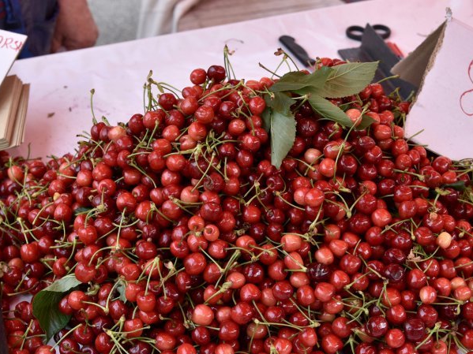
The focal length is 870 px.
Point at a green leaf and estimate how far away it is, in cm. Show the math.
Pixel: (52, 305)
Opposite edges: (46, 341), (66, 275)
Apparent size = √((66 − 46)² + (341 − 275)²) = 69 px
Physical size ≈ 6.6 cm
Depth = focal length × physical size ÷ apparent size = 870 × 6.6 ÷ 69 = 83.2 cm
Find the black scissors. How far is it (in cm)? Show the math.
Pixel: (360, 31)
Opposite edges: (347, 32), (391, 31)
Apparent size = √((391 − 347)² + (32 − 31)²) = 44 px
Physical size ≈ 6.5 cm
Depth = focal length × physical size ÷ apparent size = 870 × 6.5 ÷ 44 = 128.5 cm
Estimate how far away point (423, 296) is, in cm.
82.1
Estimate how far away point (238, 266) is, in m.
0.820
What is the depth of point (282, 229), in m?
0.833
